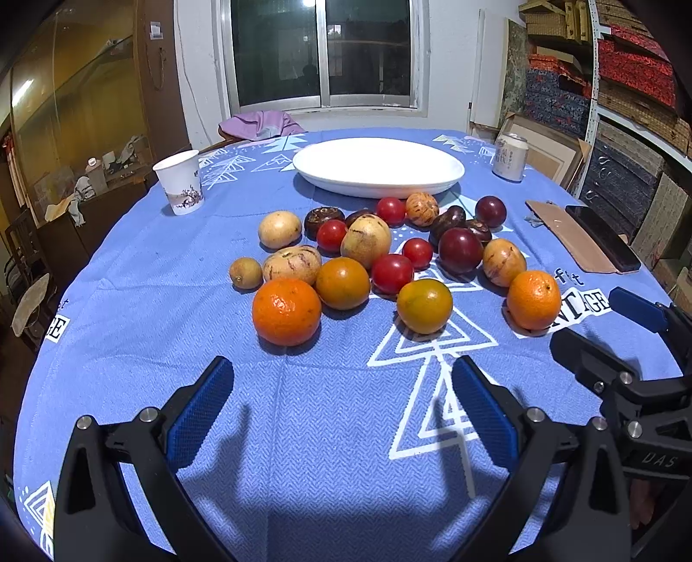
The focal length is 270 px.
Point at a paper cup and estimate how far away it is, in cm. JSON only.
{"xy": [178, 172], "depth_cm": 29.1}
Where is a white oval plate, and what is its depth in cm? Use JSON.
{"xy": [361, 166], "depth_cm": 40.7}
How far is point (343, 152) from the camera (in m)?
0.440
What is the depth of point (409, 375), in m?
0.151
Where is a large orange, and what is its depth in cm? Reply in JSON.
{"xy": [286, 307], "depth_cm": 15.5}
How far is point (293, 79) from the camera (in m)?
1.184
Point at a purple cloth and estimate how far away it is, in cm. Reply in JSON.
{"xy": [253, 126], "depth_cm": 101.2}
